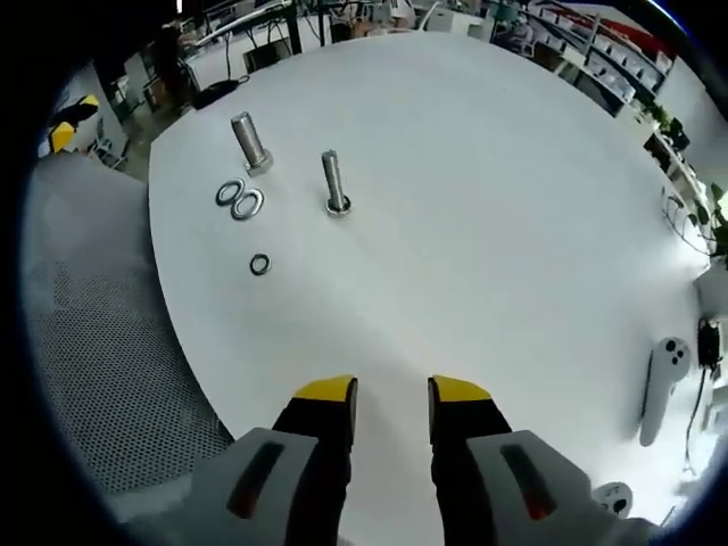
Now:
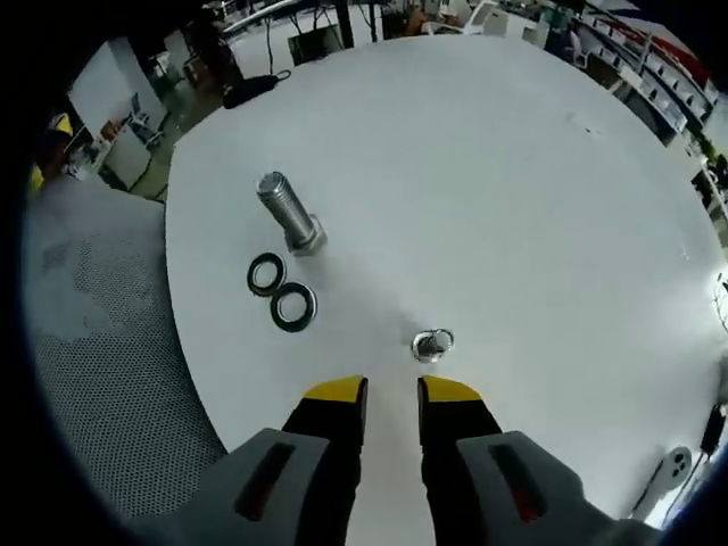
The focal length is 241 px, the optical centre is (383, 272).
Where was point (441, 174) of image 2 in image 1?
[354, 118]
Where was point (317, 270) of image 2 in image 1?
[265, 180]
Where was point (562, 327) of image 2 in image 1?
[461, 192]
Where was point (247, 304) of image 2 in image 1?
[213, 213]
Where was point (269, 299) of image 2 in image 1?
[229, 205]
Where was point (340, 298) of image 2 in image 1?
[279, 191]
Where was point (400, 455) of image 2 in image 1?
[326, 296]
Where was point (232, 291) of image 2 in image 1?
[203, 210]
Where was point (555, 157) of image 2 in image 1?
[454, 101]
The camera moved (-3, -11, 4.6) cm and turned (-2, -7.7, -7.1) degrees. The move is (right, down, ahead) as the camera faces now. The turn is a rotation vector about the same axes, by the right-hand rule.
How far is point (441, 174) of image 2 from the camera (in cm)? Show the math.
Same point in image 1: (354, 118)
Lens distortion: too large to triangulate
Depth ≈ 19.4 cm
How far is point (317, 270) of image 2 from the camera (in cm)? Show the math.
Same point in image 1: (265, 180)
Lens distortion: too large to triangulate
Depth ≈ 16.9 cm
